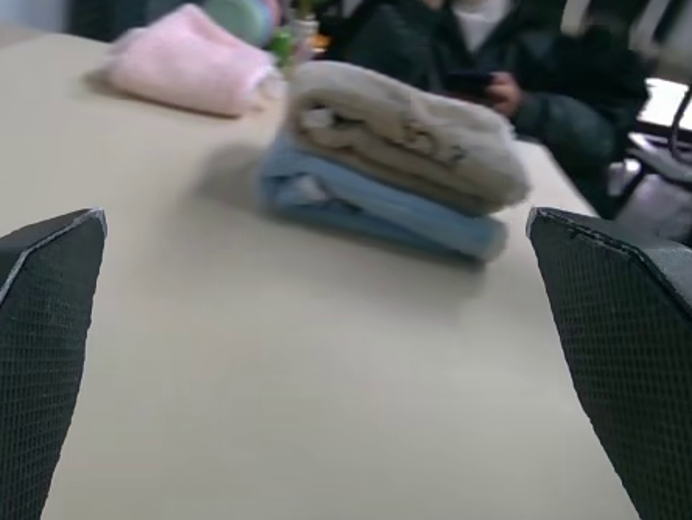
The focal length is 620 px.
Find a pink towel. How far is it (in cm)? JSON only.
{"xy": [184, 61], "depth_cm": 57.3}
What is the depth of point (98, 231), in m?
0.100
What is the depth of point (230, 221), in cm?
37.4
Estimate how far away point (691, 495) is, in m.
0.063
